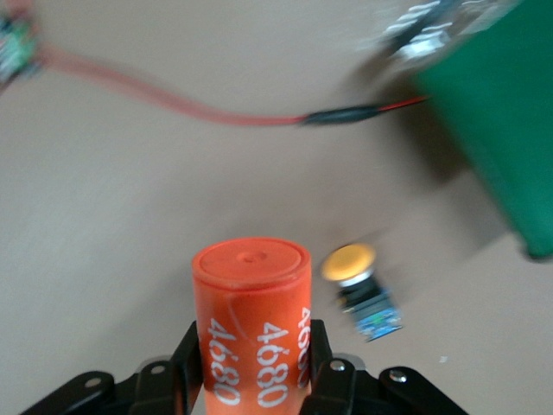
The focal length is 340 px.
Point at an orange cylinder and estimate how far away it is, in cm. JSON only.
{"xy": [252, 281], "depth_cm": 11.0}
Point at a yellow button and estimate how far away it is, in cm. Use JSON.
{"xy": [348, 261], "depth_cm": 26.3}
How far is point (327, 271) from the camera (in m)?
0.270
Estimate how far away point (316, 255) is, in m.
0.288
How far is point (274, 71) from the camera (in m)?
0.240
